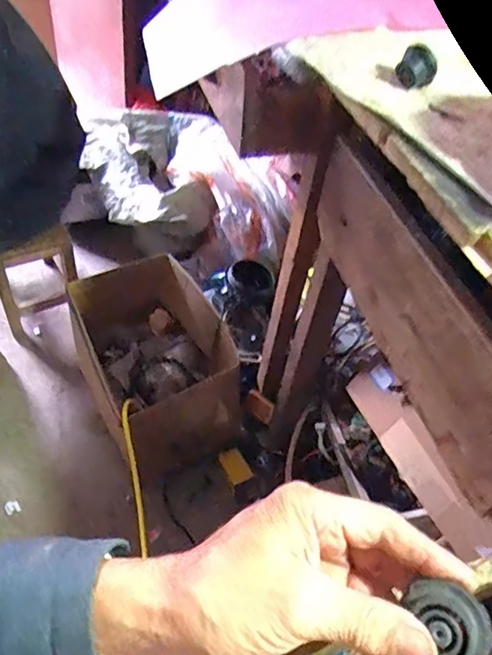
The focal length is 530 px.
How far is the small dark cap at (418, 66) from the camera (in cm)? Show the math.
Edges: (417, 43), (417, 89)
Real span: about 4.4 cm
Apparent span = 89 - 43 = 46 px
Distance from the camera = focal length * real span / apparent span = 530 * 4.4 / 46 = 50.7 cm
